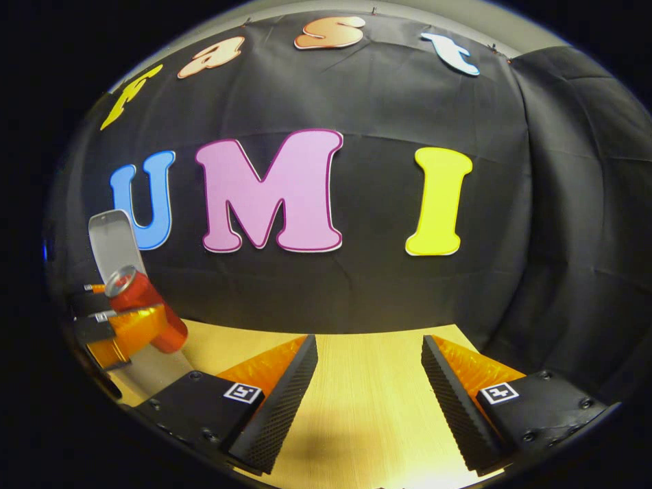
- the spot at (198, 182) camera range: 46.0 cm
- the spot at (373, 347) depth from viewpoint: 54.3 cm
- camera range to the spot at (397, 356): 48.8 cm
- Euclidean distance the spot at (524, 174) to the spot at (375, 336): 76.9 cm
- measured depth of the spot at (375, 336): 59.2 cm
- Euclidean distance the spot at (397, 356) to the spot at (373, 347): 7.9 cm
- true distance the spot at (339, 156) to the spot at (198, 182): 35.1 cm
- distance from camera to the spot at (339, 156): 45.0 cm
